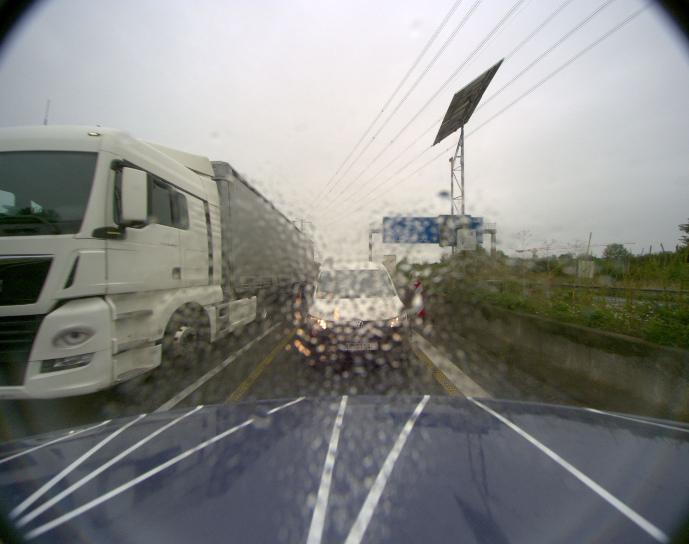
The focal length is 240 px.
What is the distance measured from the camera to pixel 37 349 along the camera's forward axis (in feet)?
7.89

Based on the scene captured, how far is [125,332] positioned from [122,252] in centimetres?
95

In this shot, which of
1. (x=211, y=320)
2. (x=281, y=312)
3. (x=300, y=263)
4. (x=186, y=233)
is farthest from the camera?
(x=300, y=263)

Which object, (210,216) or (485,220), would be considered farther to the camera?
(485,220)

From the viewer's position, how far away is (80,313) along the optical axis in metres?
2.49

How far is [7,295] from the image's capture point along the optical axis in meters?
2.41

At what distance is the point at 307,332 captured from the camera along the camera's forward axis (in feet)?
12.5

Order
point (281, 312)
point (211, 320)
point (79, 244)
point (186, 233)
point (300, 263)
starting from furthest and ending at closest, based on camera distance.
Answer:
point (300, 263), point (281, 312), point (211, 320), point (186, 233), point (79, 244)

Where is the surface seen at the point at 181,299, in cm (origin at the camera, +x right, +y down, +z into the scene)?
(-263, 40, 388)

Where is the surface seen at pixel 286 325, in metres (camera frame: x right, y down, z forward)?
(-1.94, 1.65, 7.91)

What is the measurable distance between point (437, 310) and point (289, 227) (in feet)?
23.9

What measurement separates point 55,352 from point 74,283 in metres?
0.73

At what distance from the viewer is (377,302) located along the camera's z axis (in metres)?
4.47

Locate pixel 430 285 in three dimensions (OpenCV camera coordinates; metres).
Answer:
(3.40, 0.41, 9.69)

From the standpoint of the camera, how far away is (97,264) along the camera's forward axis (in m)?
2.59

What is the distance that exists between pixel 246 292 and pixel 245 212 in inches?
82.9

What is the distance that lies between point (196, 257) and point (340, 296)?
3.06m

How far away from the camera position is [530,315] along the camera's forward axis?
13.5ft

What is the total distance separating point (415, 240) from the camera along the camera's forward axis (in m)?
38.7

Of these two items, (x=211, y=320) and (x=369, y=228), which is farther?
(x=369, y=228)

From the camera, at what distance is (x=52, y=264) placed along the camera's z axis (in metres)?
2.45

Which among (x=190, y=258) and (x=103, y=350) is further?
(x=190, y=258)

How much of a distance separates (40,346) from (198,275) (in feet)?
6.71
